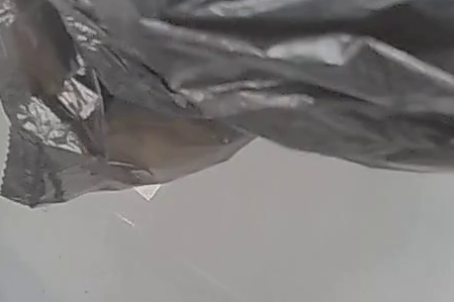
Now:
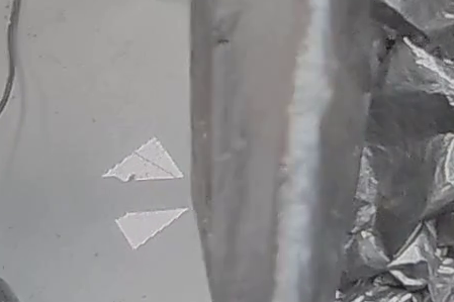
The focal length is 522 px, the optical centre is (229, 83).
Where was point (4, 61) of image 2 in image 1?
out of view
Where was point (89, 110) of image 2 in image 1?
out of view
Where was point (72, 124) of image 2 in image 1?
out of view
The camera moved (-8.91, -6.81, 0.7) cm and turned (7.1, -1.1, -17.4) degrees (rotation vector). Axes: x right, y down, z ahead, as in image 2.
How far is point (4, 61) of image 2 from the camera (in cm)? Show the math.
Same point in image 1: out of view, so can't triangulate
Estimated depth ≈ 50.3 cm
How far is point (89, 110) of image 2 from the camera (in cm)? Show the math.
Same point in image 1: out of view, so can't triangulate
Estimated depth ≈ 46.3 cm
